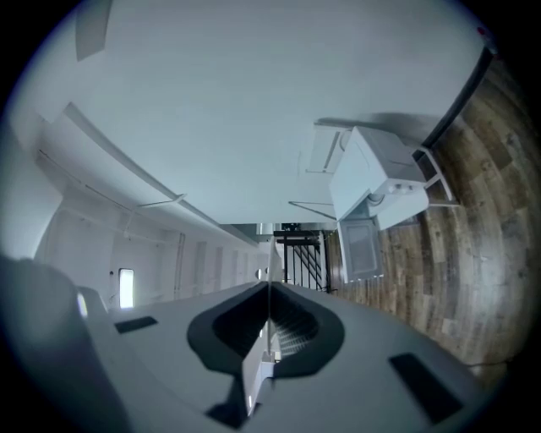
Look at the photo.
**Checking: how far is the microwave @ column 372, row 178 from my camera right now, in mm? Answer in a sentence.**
From the viewpoint of this photo, the microwave @ column 372, row 178 is 375 millimetres away.

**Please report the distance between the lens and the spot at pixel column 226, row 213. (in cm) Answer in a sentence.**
The spot at pixel column 226, row 213 appears at a camera distance of 164.5 centimetres.

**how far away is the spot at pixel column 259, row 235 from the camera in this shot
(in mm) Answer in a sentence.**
In camera coordinates, the spot at pixel column 259, row 235 has a depth of 5147 millimetres.

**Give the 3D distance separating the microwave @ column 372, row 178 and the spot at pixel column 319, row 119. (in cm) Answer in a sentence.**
The real-world distance between the microwave @ column 372, row 178 and the spot at pixel column 319, row 119 is approximately 36.8 centimetres.

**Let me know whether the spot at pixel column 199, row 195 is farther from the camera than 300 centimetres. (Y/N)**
N

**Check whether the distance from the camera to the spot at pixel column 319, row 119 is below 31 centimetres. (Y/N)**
N

